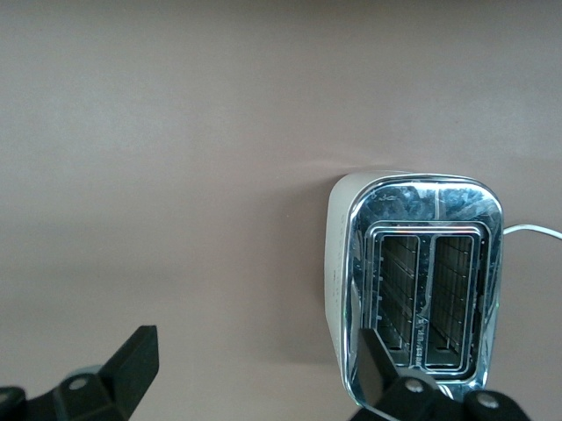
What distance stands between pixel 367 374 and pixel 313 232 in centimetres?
38.0

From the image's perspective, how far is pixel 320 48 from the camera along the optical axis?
47.0cm

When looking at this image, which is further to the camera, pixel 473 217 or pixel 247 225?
pixel 247 225

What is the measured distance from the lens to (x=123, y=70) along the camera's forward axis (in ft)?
1.556

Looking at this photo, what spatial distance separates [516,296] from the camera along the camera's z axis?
1.701 ft

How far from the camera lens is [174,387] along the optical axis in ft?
1.777

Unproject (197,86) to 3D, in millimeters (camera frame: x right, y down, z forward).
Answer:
(-121, -177, 477)

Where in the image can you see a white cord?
(531,227)

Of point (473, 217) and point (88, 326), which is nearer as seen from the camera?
point (473, 217)

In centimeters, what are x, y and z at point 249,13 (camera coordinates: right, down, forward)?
(-4.6, -27.3, 46.4)

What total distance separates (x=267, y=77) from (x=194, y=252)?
0.275 meters

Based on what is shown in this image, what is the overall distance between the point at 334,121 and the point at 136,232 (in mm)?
334

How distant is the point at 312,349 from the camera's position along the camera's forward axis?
53.3 centimetres

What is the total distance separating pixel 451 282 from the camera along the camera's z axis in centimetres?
36.2

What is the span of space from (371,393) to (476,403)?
0.040m

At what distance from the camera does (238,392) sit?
1.782 feet

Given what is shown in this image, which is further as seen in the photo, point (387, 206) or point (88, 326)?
point (88, 326)

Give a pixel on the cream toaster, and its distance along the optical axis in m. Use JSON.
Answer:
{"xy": [413, 281], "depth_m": 0.339}

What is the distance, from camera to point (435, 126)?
0.485m
